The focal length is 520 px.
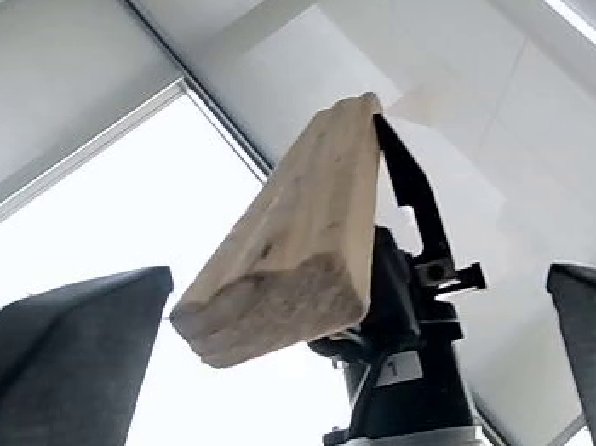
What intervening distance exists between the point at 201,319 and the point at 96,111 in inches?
69.11

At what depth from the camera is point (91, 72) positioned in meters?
1.759

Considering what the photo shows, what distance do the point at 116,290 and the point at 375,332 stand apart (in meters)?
0.125

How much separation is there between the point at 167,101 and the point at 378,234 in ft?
5.420

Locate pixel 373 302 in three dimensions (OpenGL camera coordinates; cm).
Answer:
(2.9, -3.0, -19.1)

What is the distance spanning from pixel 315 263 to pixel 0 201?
5.922 ft

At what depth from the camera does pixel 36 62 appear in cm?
178.3

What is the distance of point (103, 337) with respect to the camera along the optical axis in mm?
79

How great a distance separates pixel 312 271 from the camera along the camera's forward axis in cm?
10.9

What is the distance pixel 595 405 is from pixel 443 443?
11.9cm

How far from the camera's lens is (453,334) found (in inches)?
7.74

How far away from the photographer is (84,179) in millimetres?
1722

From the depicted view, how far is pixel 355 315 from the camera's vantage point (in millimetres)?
111

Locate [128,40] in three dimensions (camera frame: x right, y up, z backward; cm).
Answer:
(-53.9, 59.0, -177.9)

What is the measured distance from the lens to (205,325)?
119mm

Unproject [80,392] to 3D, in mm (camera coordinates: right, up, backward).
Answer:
(-29, -23, -73)

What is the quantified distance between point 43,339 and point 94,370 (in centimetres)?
1.1

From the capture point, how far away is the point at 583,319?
81 mm
